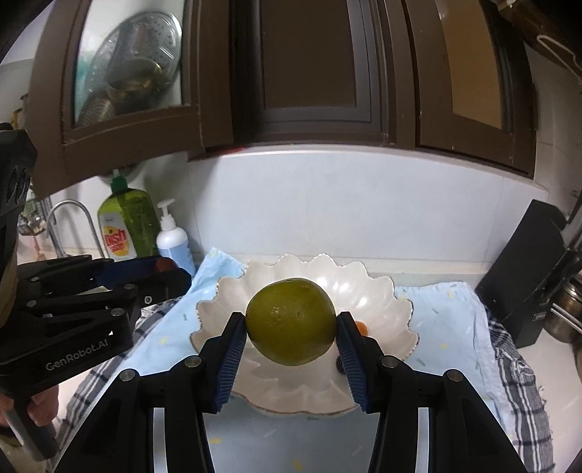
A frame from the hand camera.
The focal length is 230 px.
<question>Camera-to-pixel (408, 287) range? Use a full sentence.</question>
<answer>Pixel (408, 287) sits 39.5 cm from the camera.</answer>
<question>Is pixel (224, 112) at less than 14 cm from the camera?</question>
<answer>nope</answer>
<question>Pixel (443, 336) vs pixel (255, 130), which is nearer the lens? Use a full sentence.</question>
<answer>In the comparison between pixel (443, 336) and pixel (255, 130), the closer to the camera is pixel (443, 336).</answer>
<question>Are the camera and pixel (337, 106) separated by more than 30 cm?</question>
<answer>yep</answer>
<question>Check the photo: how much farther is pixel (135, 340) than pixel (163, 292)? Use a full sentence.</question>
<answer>The offset in depth of pixel (135, 340) relative to pixel (163, 292) is 17.0 cm.</answer>
